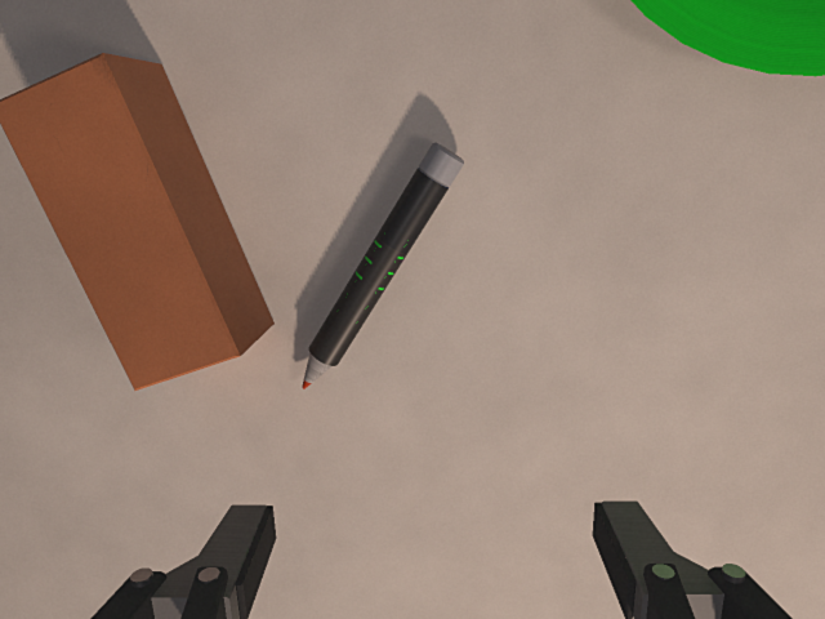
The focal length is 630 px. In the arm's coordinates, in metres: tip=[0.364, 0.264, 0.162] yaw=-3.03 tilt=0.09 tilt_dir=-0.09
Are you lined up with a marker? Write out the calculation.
Marker: at (383, 259)
Where the gripper would land: (452, 360)
Error right in the picture ≈ -0.028 m
Error up in the picture ≈ 0.049 m
Picture right, in the arm's axes = (cos(yaw), sin(yaw)) = (cos(-3.03), sin(-3.03)) = (-0.994, -0.111)
Picture up, in the arm's axes = (-sin(yaw), cos(yaw)) = (0.111, -0.994)
Move = error right × picture right + error up × picture up = -0.028 × (-0.994, -0.111) + 0.049 × (0.111, -0.994) = (0.033, -0.046) m
New position = tip + move = (0.364, 0.264) + (0.033, -0.046) = (0.397, 0.218) m
Distance to move = √(0.033² + (-0.046)²) = 0.057 m
Lined up (within 0.02 m)? 0.057 ≥ 0.02, so no
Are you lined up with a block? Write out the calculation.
Block: at (137, 216)
Where the gripper would land: (452, 360)
Error right in the picture ≈ -0.115 m
Error up in the picture ≈ 0.072 m
Picture right, in the arm's axes = (cos(yaw), sin(yaw)) = (cos(-3.03), sin(-3.03)) = (-0.994, -0.111)
Picture up, in the arm's axes = (-sin(yaw), cos(yaw)) = (0.111, -0.994)
Move = error right × picture right + error up × picture up = -0.115 × (-0.994, -0.111) + 0.072 × (0.111, -0.994) = (0.122, -0.059) m
New position = tip + move = (0.364, 0.264) + (0.122, -0.059) = (0.486, 0.205) m
Distance to move = √(0.122² + (-0.059)²) = 0.136 m
Lined up (within 0.02 m)? 0.136 ≥ 0.02, so no
